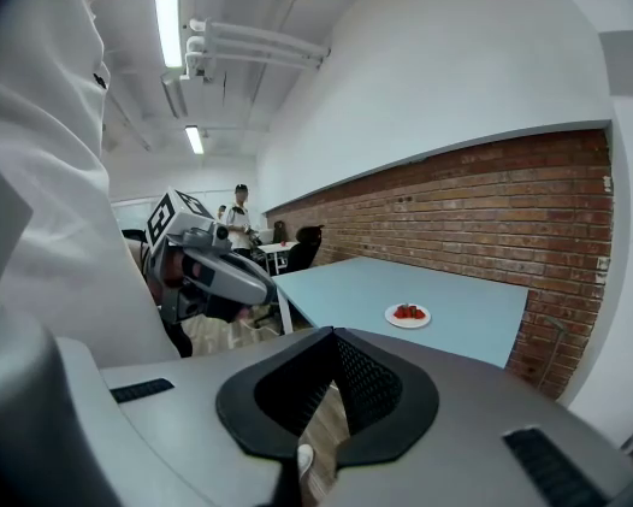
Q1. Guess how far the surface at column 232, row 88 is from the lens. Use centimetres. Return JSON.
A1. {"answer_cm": 189.5}

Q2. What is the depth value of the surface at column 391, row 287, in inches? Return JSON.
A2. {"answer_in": 32.6}

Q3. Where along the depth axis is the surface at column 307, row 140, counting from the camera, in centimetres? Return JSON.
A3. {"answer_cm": 180.0}

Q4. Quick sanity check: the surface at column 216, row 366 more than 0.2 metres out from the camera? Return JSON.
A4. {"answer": false}

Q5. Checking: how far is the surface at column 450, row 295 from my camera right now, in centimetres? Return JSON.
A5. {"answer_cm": 63.8}

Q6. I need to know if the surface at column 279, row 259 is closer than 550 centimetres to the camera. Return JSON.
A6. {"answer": true}

